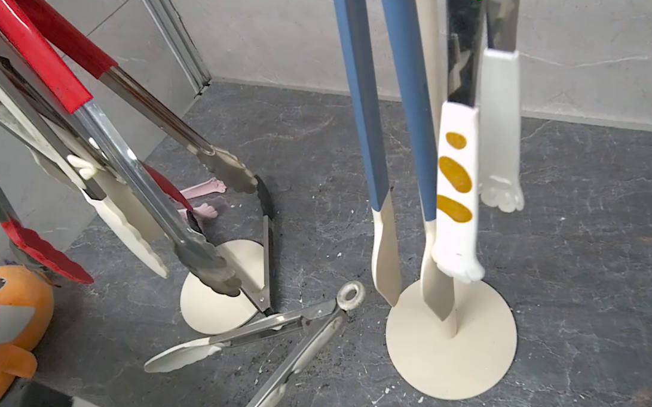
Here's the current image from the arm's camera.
Input: Which has the larger distance to the camera, the cream rack located at x=474, y=360 or point x=287, y=344?
Output: Point x=287, y=344
Input: Tell me how far it is between the cream rack located at x=474, y=360 and point x=529, y=302. Answer in inches. A rough figure will do.
Output: Roughly 4 in
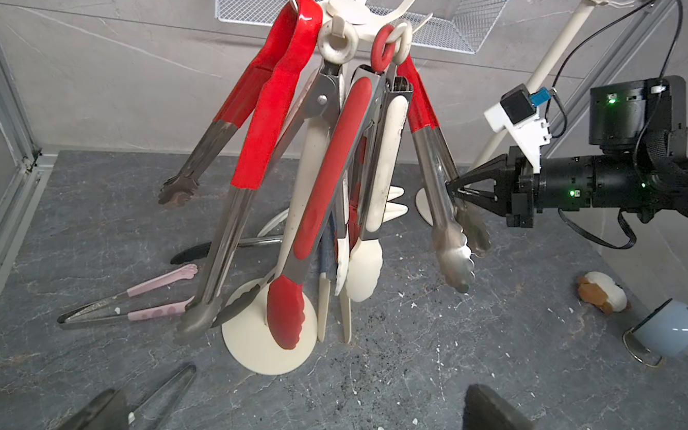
Input: Which has the larger distance to the camera, the pale blue cup located at x=668, y=329 or point x=52, y=259?
Output: The pale blue cup located at x=668, y=329
Input: Tell me how far it is between the pale blue cup located at x=668, y=329 and point x=52, y=259. Answer in inches. A rough figure will do.
Output: Roughly 38 in
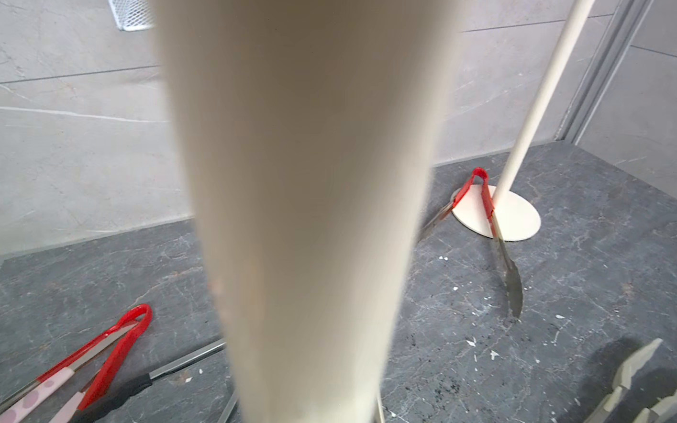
Input: Which has the larger distance to the camera, point x=162, y=287 or point x=593, y=35?
Output: Point x=593, y=35
Input: Tell me how far it is between point x=617, y=292 and point x=593, y=35. Answer in inches. A rough figure will do.
Output: Roughly 20 in
